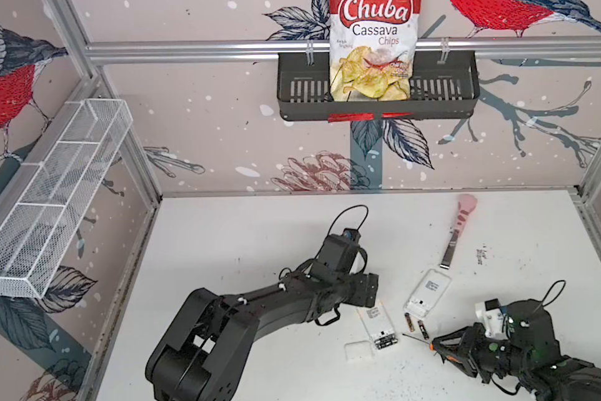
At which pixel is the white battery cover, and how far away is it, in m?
(360, 350), 0.938 m
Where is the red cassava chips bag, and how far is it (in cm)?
(375, 16), 84.3 cm
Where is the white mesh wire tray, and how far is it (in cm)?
(16, 264), 70.2 cm
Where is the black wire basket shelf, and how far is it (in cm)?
(447, 84), 96.5 cm
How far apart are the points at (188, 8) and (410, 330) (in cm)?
80.0
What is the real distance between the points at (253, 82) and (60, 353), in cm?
68.6
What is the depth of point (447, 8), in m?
0.92
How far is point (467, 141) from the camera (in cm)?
117.5
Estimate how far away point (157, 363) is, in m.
0.52
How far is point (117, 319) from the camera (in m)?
1.05
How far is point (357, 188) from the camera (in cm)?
127.3
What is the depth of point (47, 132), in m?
0.85
